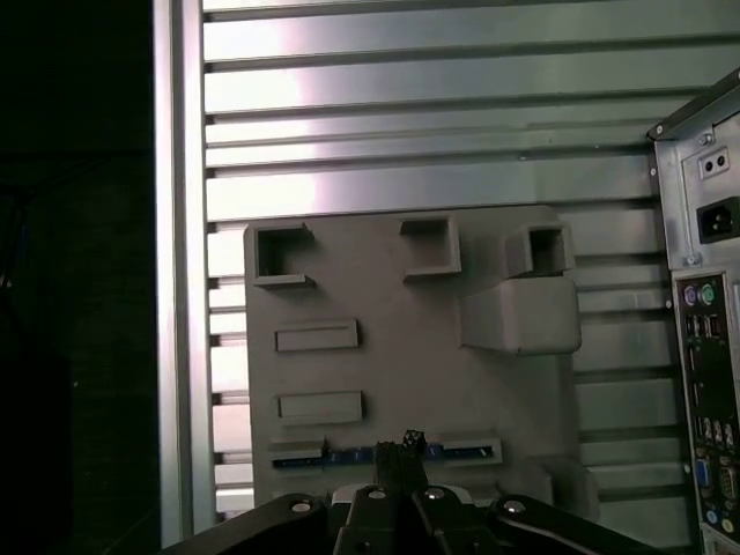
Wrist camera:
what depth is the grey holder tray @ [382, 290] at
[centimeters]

31.1

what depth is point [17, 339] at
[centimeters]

112.5

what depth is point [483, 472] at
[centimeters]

29.8

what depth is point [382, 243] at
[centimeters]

31.5

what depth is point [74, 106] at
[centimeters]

118.3

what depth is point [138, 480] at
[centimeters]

110.9

